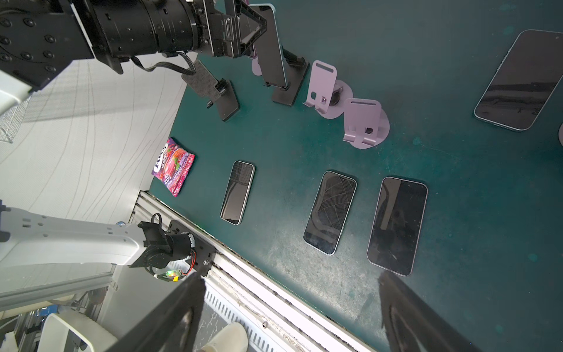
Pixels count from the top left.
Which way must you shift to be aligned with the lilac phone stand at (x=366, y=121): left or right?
right

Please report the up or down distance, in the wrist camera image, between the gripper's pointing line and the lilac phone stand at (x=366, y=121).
up: 0.5 cm

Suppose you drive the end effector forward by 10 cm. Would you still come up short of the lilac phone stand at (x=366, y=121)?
yes

